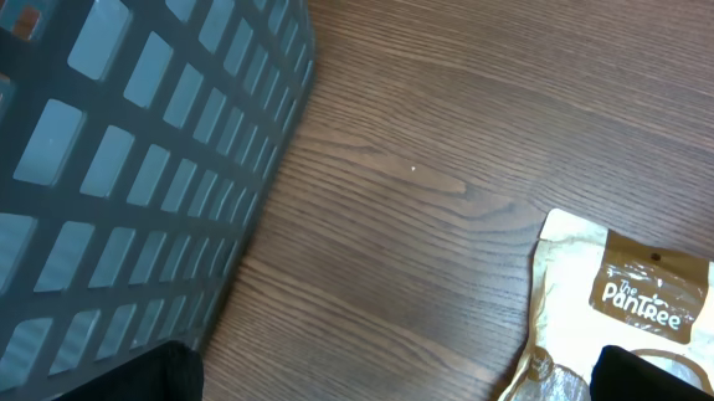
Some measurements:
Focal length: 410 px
Along the camera's depth axis, is the tan Pantree snack pouch @ (631, 296) farther or closer than the grey lattice basket @ (152, 88)? farther
In this view, are the fingertips located to the right of the tan Pantree snack pouch @ (631, 296)? No
Which way does the tan Pantree snack pouch @ (631, 296) have to go in the picture to reach the grey lattice basket @ (152, 88)? Up or down? up
When the tan Pantree snack pouch @ (631, 296) is moved to the grey lattice basket @ (152, 88), does it go right or left in the photo? left
